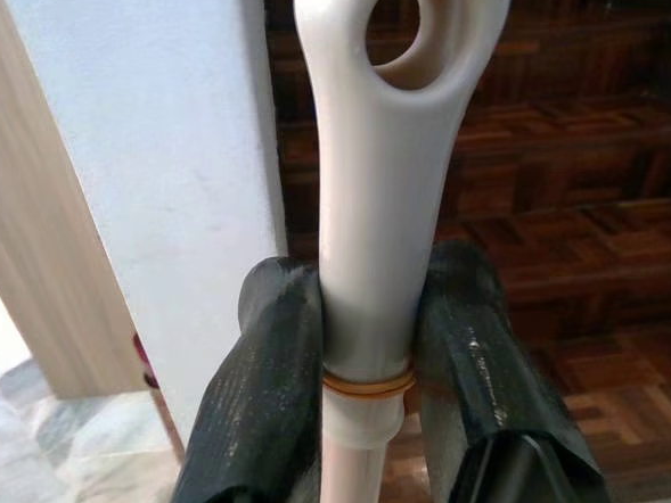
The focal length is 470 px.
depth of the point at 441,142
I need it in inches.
2.7
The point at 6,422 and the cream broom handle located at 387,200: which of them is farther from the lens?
point at 6,422
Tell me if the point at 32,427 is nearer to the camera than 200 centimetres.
Yes
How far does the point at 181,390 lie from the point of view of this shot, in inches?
17.8
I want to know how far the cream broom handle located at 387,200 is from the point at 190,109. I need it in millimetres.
273
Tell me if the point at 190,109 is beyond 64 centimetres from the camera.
No
